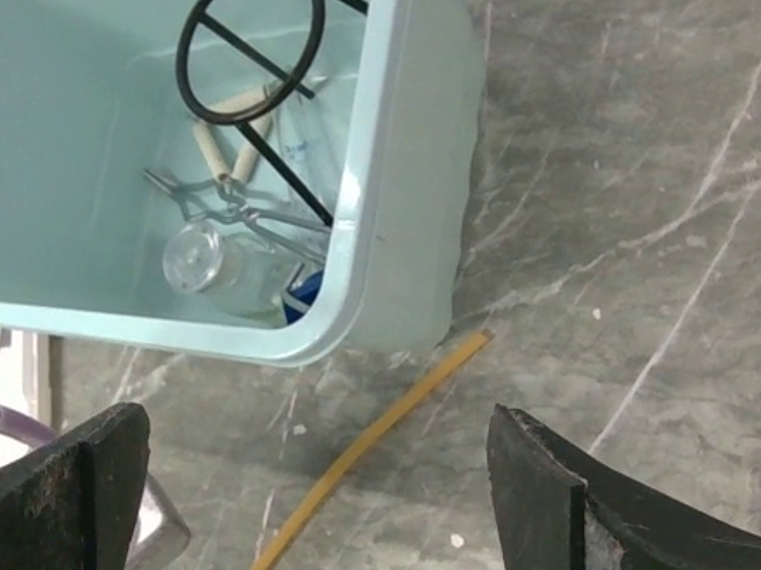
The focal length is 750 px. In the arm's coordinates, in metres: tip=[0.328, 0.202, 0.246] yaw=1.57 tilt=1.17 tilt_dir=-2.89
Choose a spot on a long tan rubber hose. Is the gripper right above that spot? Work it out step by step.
Long tan rubber hose: at (477, 340)
Going straight down, the gripper lands at: (599, 469)
Error right in the image ≈ -0.056 m
Error up in the image ≈ 0.067 m
Image right, in the arm's axes = (cos(yaw), sin(yaw)) = (cos(1.57), sin(1.57)) = (0.001, 1.000)
Image up, in the arm's axes = (-sin(yaw), cos(yaw)) = (-1.000, 0.001)
Move = error right · image right + error up · image up = -0.056 · (0.001, 1.000) + 0.067 · (-1.000, 0.001) = (-0.067, -0.056) m
Goal = tip + move = (0.328, 0.202) + (-0.067, -0.056) = (0.261, 0.146) m
Length of the move = √((-0.067)² + (-0.056)²) = 0.087 m
Lined up (within 0.02 m)? 0.087 ≥ 0.02, so no
